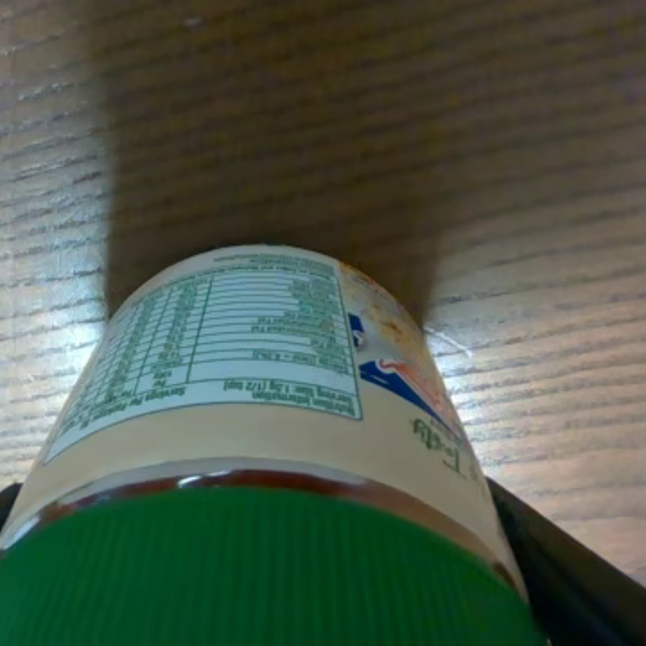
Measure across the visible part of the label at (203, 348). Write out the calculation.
Physical span ≈ 4.2 cm
Edge pixels: (92, 364), (348, 328)
Span in pixels = √((348 - 92)² + (364 - 328)²) = 259 px
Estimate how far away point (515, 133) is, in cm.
9.5
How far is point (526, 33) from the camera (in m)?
0.09
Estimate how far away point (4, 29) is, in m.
0.09
